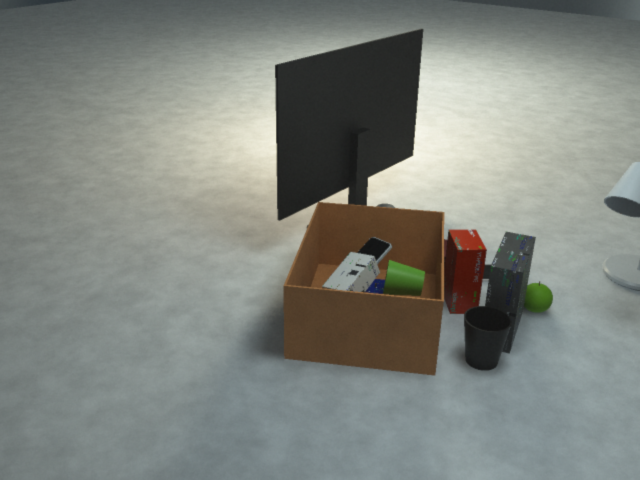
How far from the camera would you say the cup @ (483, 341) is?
~1.31 meters
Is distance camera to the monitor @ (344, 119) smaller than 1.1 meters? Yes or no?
No
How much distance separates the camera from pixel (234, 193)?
~2.12 meters
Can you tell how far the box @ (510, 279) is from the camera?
~1.33 meters
